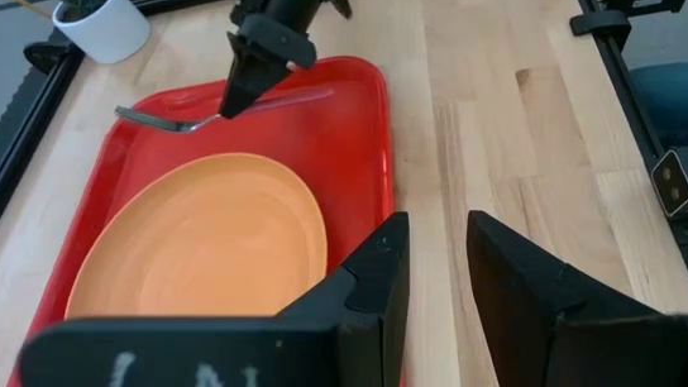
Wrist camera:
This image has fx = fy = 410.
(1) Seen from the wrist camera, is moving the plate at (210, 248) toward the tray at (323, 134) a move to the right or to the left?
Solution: right
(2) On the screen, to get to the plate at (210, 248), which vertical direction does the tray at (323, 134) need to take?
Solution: down
